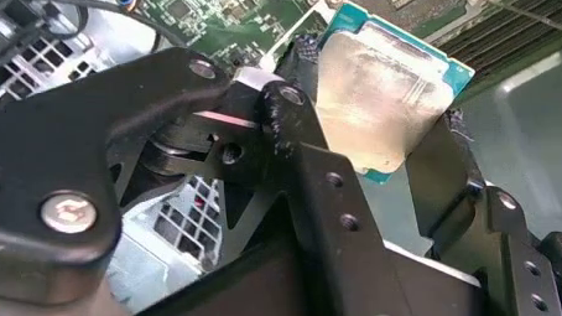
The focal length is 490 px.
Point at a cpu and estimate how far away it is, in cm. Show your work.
Position in the image: (383, 97)
Endpoints: (317, 64), (428, 127)
Size in the image = sqrt((428 - 317)^2 + (127 - 64)^2) = 128 px
True size ≈ 4.0 cm
Distance = focal length * true size / size in the image = 490 * 4.0 / 128 = 15.3 cm
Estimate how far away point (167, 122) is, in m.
0.091
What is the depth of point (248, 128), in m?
0.106
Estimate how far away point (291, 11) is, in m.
0.309
